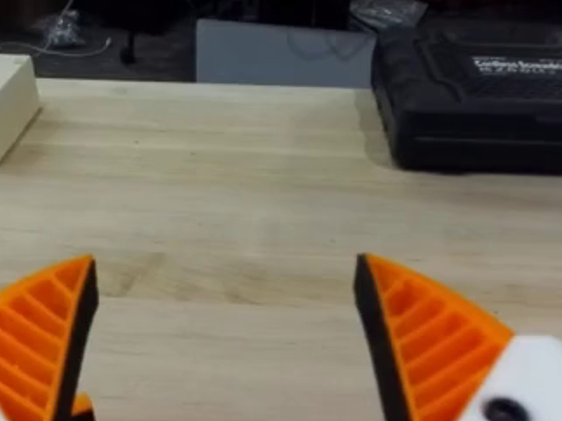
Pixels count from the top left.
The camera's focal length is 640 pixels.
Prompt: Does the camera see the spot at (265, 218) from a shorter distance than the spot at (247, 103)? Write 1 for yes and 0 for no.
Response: 1

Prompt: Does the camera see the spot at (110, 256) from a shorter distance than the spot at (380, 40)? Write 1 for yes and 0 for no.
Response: 1

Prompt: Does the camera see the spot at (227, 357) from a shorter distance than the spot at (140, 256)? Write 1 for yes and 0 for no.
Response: 1

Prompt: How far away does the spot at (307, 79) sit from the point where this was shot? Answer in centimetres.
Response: 154.4

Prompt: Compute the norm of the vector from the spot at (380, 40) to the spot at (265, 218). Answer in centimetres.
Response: 23.9

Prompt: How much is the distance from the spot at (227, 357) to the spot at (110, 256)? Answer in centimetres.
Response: 12.0

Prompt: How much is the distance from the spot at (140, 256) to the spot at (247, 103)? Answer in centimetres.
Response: 24.1

